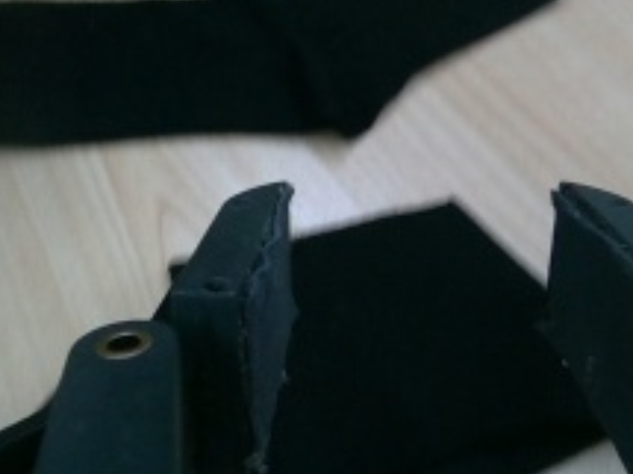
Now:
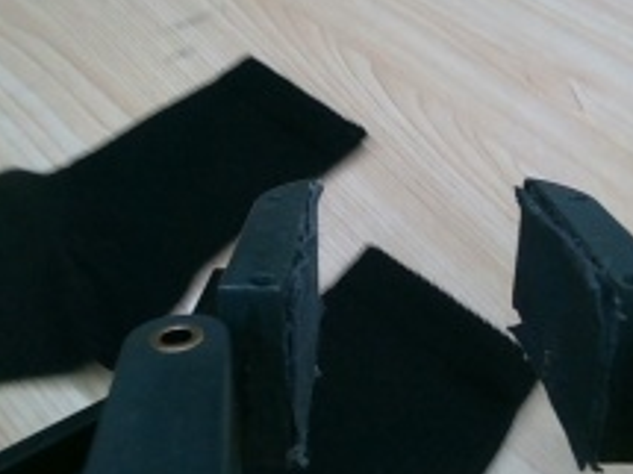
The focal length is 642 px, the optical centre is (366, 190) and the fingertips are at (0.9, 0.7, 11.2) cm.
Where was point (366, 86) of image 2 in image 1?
out of view
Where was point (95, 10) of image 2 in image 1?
out of view
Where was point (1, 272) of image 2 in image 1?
[247, 58]
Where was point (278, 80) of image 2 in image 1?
out of view
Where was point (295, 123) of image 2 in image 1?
out of view
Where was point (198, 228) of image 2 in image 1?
[413, 44]
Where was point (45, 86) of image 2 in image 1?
out of view
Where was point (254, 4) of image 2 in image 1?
out of view
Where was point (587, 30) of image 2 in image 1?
out of view
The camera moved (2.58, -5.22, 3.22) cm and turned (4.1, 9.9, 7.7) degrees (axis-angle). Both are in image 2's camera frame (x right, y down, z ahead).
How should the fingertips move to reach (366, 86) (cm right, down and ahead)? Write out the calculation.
Same point in image 1: out of view, so can't triangulate
Depth ≈ 28.9 cm
Right of the camera = (x - centre x) · depth / focal length = (366 - 366) · 28.9 / 642 = 0.0 cm
Down from the camera = (y - centre y) · depth / focal length = (86 - 190) · 28.9 / 642 = -4.7 cm
Offset = (right, down, depth) - fingertips = (0.0, -4.7, 28.9) - (0.9, 0.7, 11.2) = (-0.9, -5.4, 17.7) cm
Between the fingers? no
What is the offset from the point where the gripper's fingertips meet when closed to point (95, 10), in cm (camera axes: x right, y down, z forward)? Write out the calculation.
Same point in image 1: out of view, so can't triangulate
Depth ≈ 31.4 cm
Right of the camera ≈ -13.4 cm
Down from the camera ≈ -8.9 cm
Offset = (right, down, depth) - fingertips = (-13.4, -8.9, 31.4) - (0.9, 0.7, 11.2) = (-14.3, -9.6, 20.2) cm
Between the fingers? no
